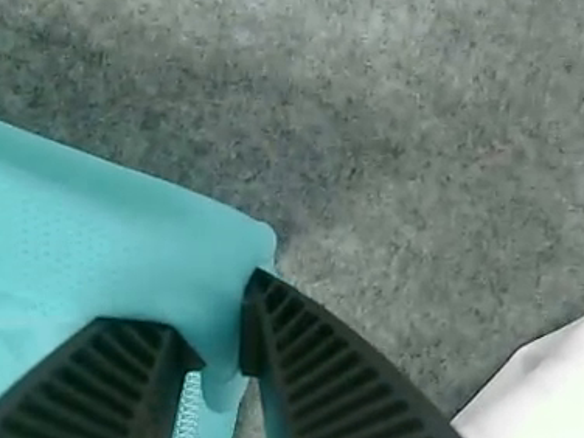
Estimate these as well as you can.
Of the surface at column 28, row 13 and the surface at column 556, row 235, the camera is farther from the surface at column 556, row 235.
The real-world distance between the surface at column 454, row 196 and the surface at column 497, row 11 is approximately 6.9 centimetres.
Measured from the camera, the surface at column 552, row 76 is 25.8 centimetres away.
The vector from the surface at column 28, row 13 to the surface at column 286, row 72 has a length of 8.5 centimetres.
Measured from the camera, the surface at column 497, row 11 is 25.1 centimetres away.
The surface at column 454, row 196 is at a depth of 25.3 centimetres.
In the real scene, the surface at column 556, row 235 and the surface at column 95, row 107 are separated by 17.2 centimetres, point to point.
